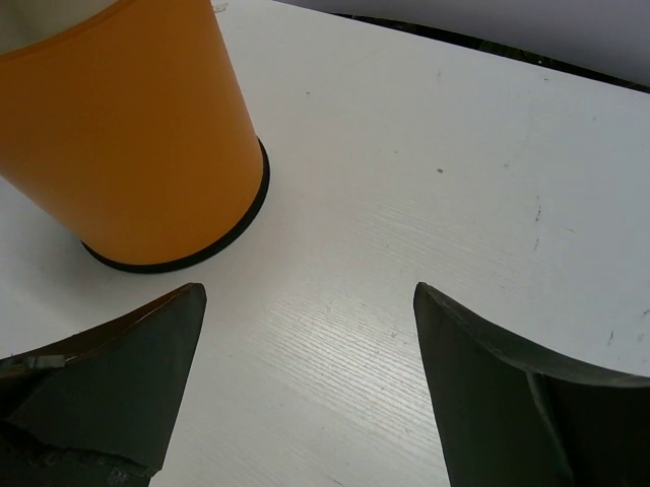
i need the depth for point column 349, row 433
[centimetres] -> 32.5 centimetres from the camera.
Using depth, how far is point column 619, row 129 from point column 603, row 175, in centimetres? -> The distance is about 7.2 centimetres.
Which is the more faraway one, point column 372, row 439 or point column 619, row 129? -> point column 619, row 129
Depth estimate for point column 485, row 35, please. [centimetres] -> 55.8 centimetres, roughly.
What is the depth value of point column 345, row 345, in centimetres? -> The camera is 36.1 centimetres from point column 345, row 345.
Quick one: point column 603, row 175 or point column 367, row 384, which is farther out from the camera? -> Probably point column 603, row 175.
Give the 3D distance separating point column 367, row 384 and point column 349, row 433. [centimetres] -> About 4.3 centimetres, straight-line.
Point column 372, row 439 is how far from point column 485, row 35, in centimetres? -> 55.0 centimetres
